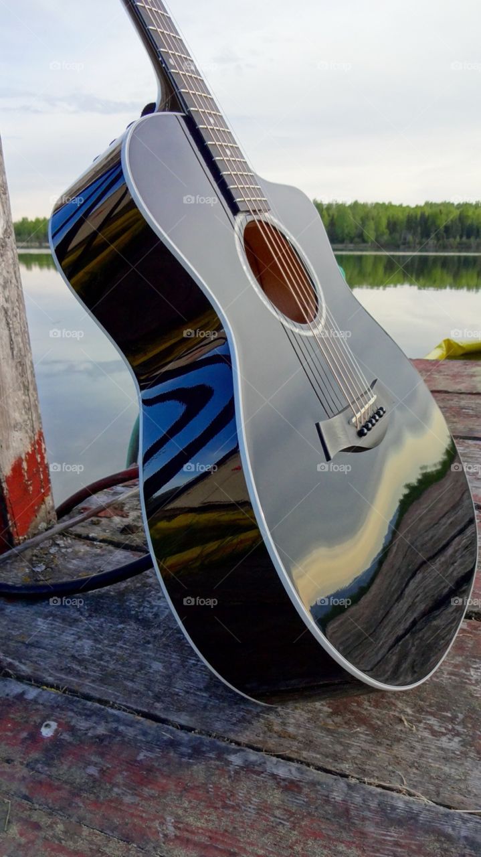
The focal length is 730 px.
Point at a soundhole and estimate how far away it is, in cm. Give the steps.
Pixel: (279, 272)
Endpoints: (250, 220), (309, 322)
Span in pixels = √((309 - 250)² + (322 - 220)²) = 118 px
Actual span ≈ 10.5 cm
Depth = focal length × actual span / span in pixels = 730 × 10.5 / 118 = 65.0 cm
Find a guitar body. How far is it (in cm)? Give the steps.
Pixel: (269, 438)
Endpoints: (119, 142), (393, 686)
Span in pixels = √((393 - 119)² + (686 - 142)²) = 609 px
Actual span ≈ 44.6 cm
Depth = focal length × actual span / span in pixels = 730 × 44.6 / 609 = 53.5 cm
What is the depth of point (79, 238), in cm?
59.6
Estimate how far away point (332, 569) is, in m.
0.49
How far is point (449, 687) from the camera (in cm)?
58.3
